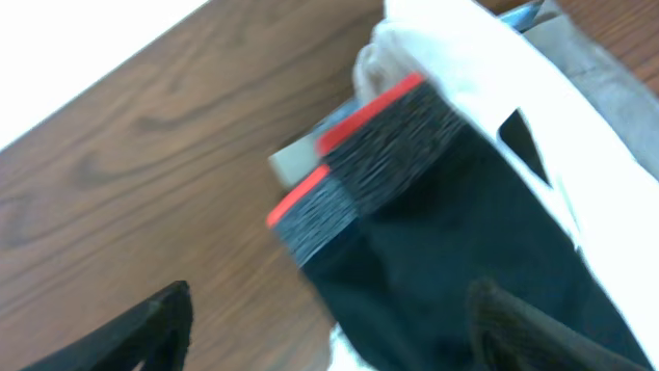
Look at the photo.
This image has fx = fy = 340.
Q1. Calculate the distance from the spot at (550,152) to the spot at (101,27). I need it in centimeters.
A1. Around 34.9 centimetres, point to point.

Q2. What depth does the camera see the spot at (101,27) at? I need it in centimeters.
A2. Its depth is about 28.1 centimetres.

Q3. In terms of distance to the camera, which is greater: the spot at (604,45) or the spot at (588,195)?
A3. The spot at (604,45).

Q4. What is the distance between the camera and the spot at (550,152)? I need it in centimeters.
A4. I'd estimate 18.3 centimetres.

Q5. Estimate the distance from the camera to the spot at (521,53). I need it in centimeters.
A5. The camera is 19.5 centimetres from the spot at (521,53).

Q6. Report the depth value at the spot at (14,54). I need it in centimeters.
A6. 26.4 centimetres.

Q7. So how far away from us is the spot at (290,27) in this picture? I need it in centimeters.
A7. It's about 28.6 centimetres away.

